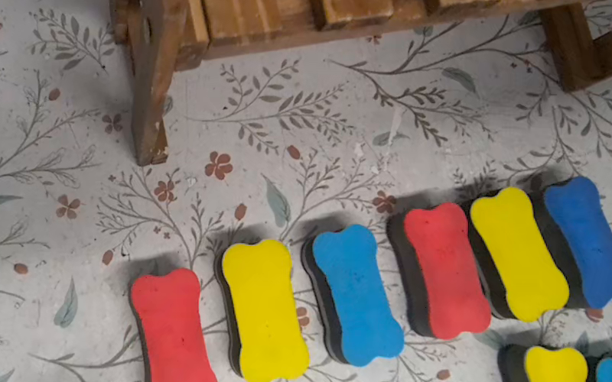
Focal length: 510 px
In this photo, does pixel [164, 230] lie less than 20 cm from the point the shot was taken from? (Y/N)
N
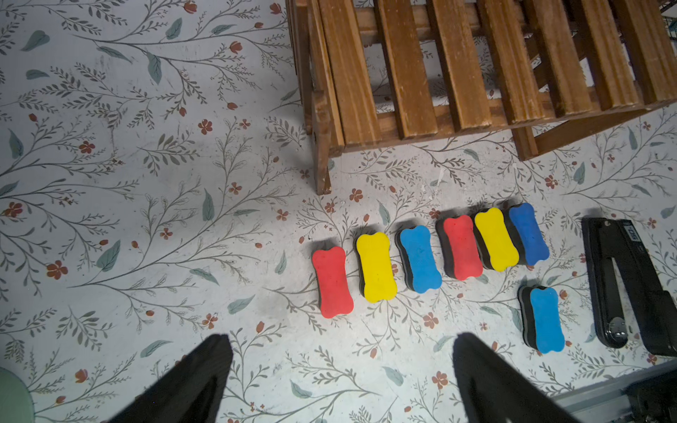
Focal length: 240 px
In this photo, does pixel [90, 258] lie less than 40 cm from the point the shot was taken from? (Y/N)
Y
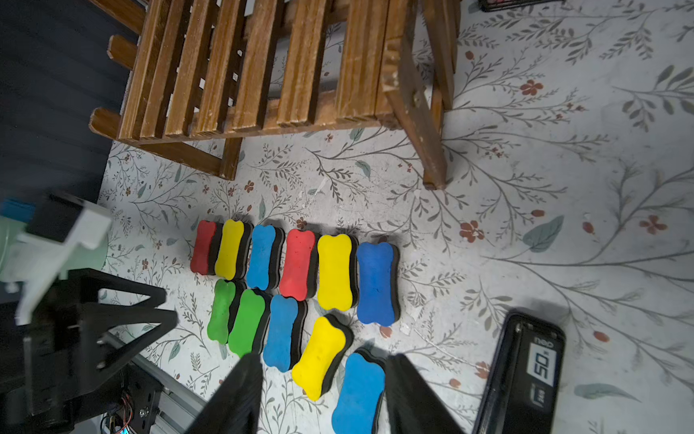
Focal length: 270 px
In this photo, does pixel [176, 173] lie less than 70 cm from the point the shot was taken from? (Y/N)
Y
